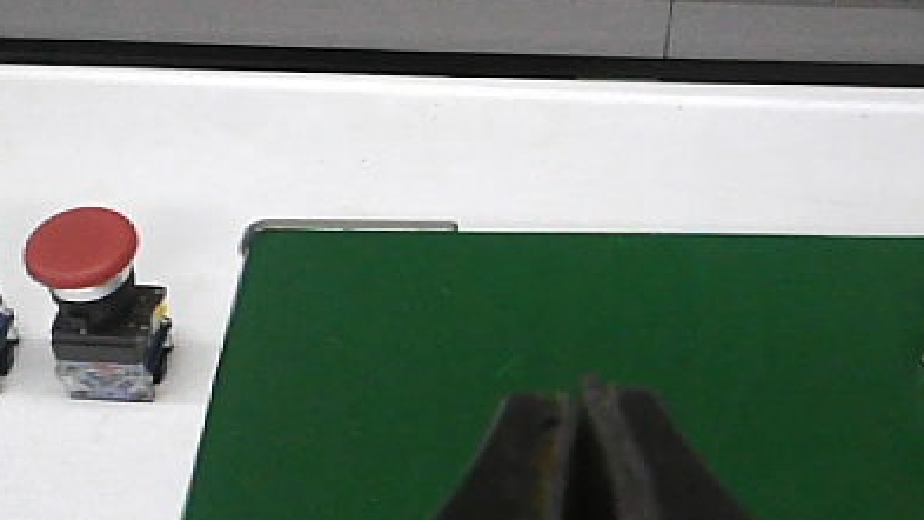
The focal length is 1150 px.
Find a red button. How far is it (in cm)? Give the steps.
Location: (81, 248)
Edges: (27, 248), (137, 248)
Size in pixels = 137 - 27 = 110 px
True size ≈ 3.7 cm
Distance from the camera = focal length * true size / size in pixels = 1150 * 3.7 / 110 = 38.7 cm
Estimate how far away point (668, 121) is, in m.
0.593
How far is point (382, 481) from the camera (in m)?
0.356
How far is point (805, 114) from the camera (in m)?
0.602
